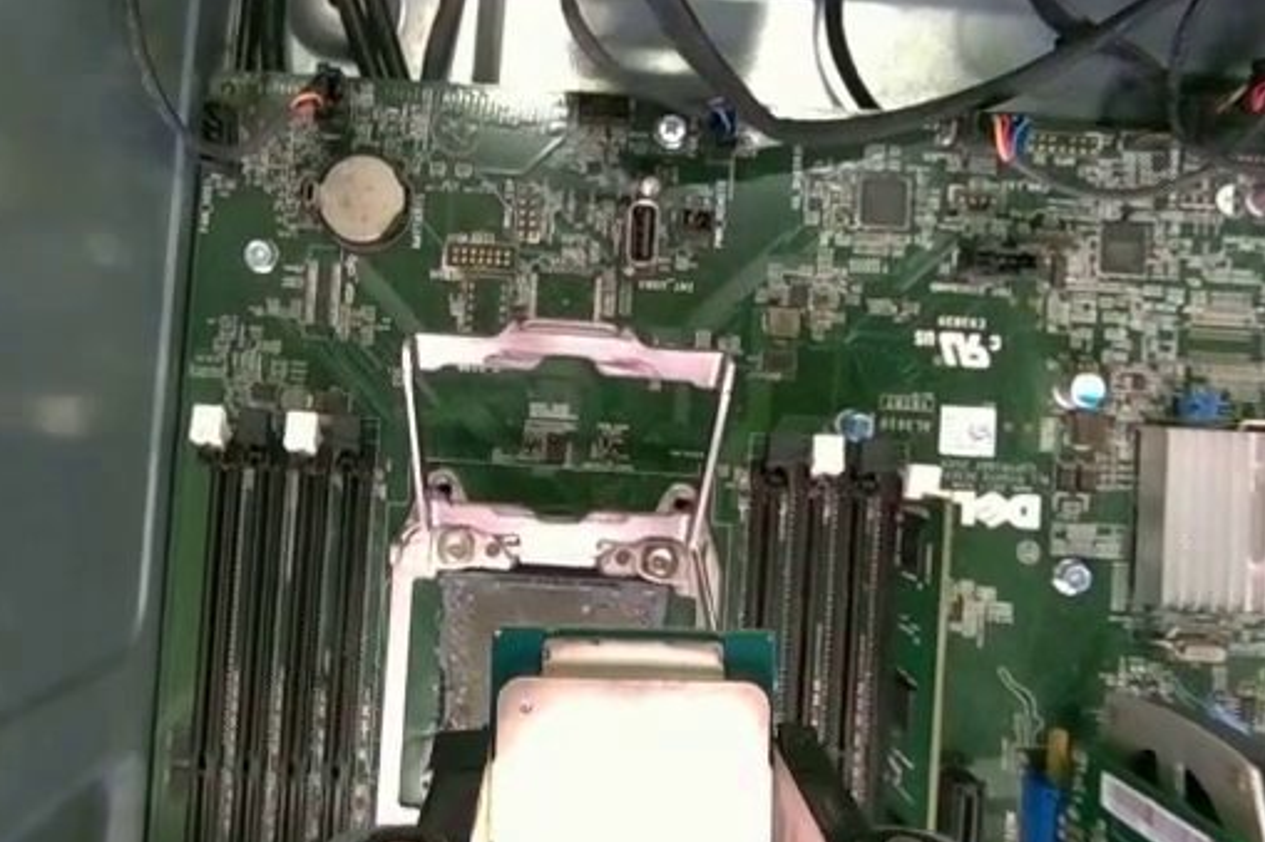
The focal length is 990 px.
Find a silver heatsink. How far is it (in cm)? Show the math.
Position in the image: (1243, 512)
Edge pixels: (1241, 611), (1251, 430)
Size in pixels = √((1251 − 1241)² + (611 − 430)²) = 181 px
Physical size ≈ 4.1 cm
Depth = focal length × physical size / size in pixels = 990 × 4.1 / 181 = 22.4 cm
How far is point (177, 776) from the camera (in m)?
0.224
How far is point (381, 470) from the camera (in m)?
0.229
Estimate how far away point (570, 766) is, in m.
0.148
